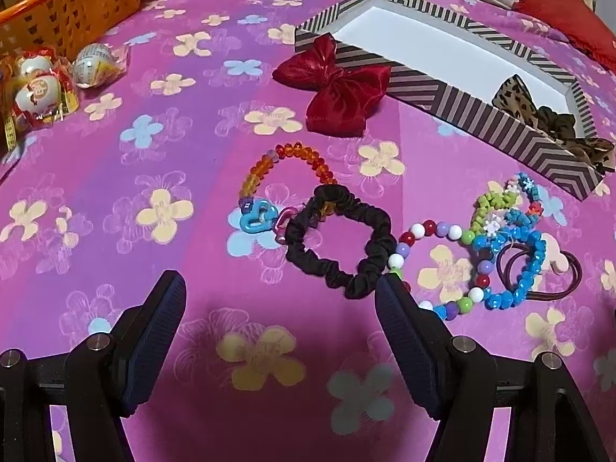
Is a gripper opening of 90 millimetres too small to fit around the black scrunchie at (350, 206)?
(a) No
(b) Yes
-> a
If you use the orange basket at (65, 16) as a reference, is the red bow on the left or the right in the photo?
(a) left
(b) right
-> b
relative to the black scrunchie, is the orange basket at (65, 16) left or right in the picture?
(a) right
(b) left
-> b
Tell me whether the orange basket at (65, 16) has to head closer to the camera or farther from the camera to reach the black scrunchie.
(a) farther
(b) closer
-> b
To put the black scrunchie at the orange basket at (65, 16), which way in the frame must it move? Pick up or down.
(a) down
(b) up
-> b
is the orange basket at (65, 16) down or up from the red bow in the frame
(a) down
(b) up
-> b
